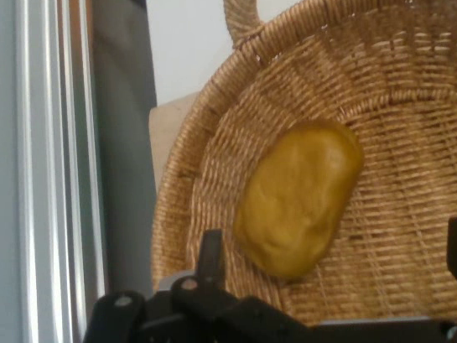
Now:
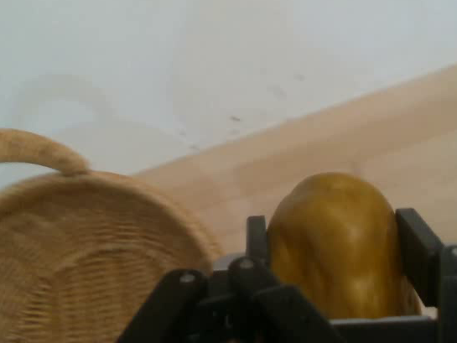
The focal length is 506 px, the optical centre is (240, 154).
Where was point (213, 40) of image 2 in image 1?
out of view
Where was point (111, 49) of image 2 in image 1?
out of view
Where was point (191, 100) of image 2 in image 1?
out of view
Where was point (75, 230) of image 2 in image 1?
[361, 71]
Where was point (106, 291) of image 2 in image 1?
[405, 146]
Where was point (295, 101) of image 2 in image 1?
out of view
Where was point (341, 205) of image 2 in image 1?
out of view
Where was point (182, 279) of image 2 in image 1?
on the gripper
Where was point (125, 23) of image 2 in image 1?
out of view
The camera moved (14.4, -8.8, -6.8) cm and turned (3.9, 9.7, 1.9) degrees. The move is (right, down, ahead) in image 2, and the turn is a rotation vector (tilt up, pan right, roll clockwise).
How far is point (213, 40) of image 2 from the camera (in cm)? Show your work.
Match in image 1: out of view, so can't triangulate
Depth: about 41.3 cm
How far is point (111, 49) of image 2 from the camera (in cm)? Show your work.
Match in image 1: out of view, so can't triangulate
Depth: about 43.8 cm
